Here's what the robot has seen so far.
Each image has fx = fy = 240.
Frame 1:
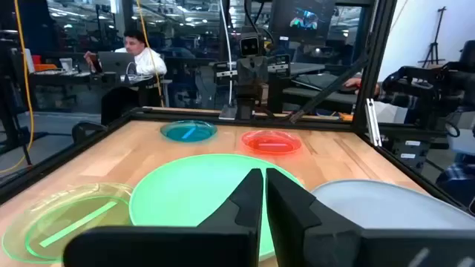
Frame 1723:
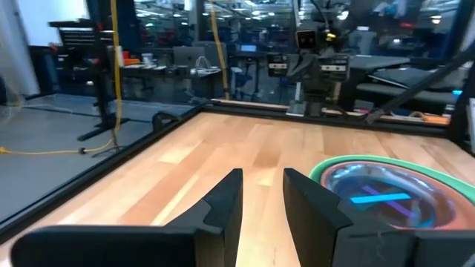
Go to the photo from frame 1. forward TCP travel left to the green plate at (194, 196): 24.9 centimetres.
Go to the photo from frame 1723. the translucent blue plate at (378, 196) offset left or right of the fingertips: Right 18.8 centimetres.
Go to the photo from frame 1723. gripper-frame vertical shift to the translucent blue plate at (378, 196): Down 14.3 centimetres.
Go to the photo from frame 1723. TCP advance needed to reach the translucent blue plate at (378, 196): 19.5 centimetres.
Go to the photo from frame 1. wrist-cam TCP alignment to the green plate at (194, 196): Left 8.8 centimetres, down 17.8 centimetres.
